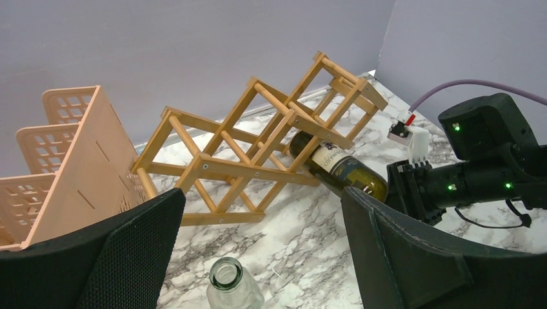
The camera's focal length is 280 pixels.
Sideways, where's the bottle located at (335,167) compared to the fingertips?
4 inches to the right.
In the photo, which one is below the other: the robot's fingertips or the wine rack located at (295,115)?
The robot's fingertips.
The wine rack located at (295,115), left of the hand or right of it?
Right.
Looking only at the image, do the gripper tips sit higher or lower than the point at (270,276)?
Higher.
